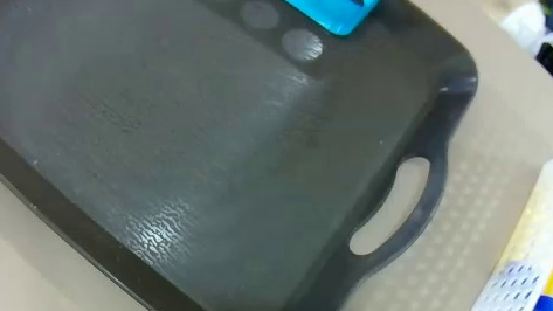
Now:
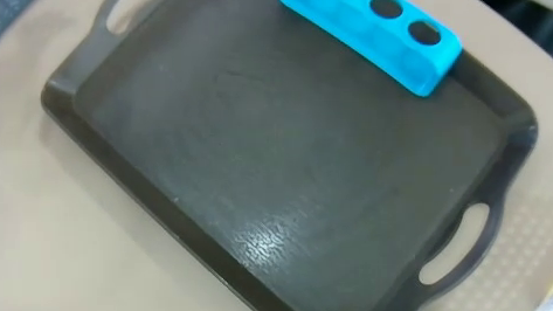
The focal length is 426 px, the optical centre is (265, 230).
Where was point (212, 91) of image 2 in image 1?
[87, 33]
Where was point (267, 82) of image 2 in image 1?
[154, 20]
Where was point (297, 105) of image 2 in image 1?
[190, 45]
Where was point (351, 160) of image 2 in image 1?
[257, 108]
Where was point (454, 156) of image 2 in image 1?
[381, 104]
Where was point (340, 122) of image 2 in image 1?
[243, 63]
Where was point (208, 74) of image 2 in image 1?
[84, 13]
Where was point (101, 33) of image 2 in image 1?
out of view
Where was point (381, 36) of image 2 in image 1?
out of view
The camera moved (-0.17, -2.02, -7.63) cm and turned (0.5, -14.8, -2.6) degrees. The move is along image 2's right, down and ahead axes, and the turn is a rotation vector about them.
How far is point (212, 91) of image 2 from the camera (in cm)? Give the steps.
In image 1: (87, 33)
Lens distortion: too large to triangulate
Depth by eye ≈ 36.8 cm
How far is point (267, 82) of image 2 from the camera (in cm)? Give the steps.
In image 1: (154, 20)
Lens distortion: too large to triangulate
Depth by eye ≈ 36.3 cm
